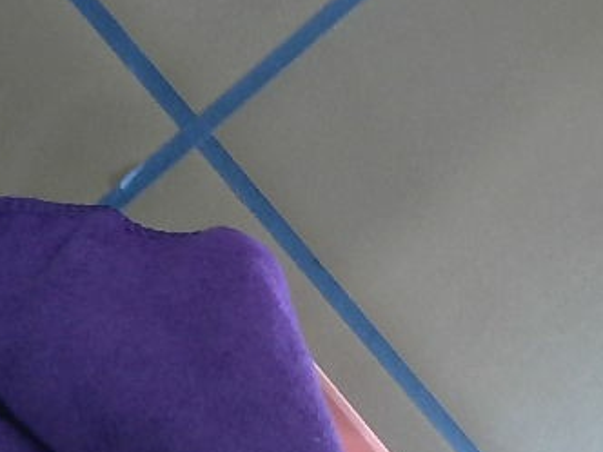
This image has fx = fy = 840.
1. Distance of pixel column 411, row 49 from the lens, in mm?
That's 432 mm.
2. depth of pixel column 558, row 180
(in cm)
About 47 cm.
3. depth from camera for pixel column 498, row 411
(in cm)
It's about 45 cm away.
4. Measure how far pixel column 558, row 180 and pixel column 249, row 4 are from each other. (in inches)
The distance is about 8 in.
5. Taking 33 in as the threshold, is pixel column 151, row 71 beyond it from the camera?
No
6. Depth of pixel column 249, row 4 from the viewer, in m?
That's 0.40 m.
